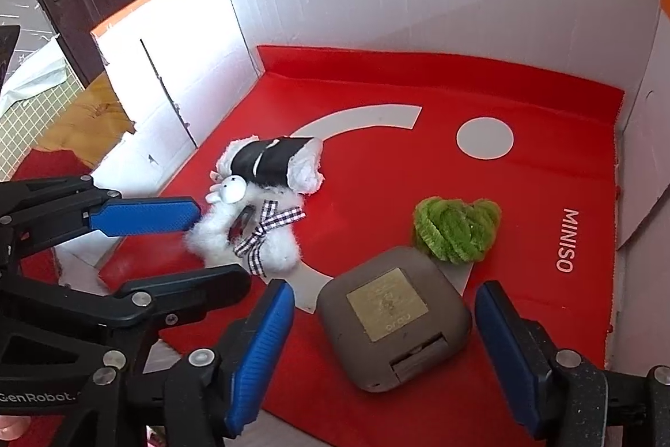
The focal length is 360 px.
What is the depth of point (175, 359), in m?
0.12
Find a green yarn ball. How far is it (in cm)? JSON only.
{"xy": [454, 229], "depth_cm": 13.2}
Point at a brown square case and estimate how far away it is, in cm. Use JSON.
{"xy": [394, 318], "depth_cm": 11.6}
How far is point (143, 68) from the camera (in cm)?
17.3
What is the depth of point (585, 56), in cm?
16.0
